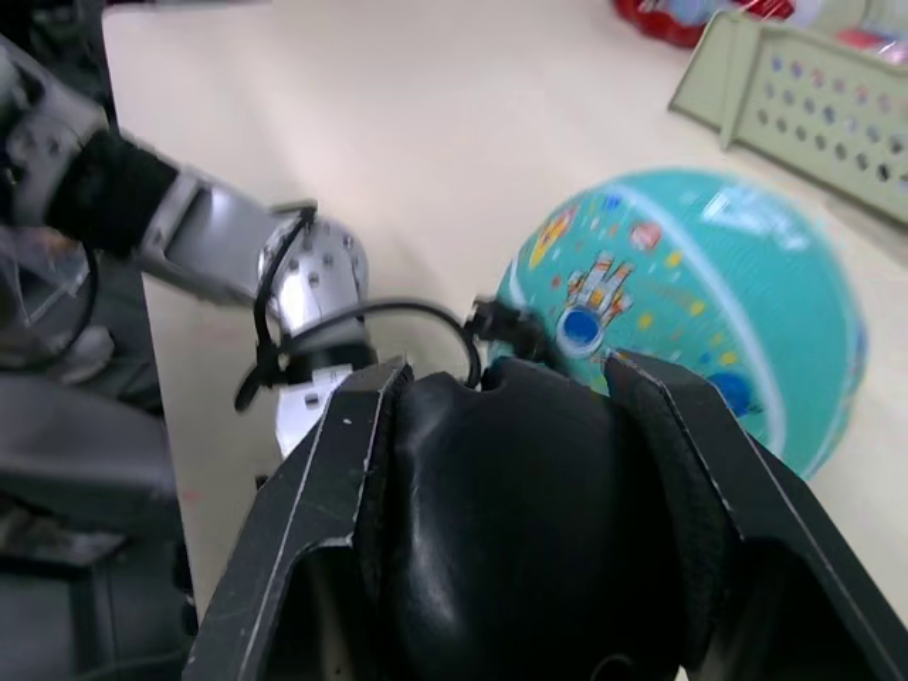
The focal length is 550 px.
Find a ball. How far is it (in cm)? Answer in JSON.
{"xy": [691, 268], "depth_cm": 21.6}
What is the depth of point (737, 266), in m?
0.215
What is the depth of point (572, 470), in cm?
7.2
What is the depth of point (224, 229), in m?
0.294
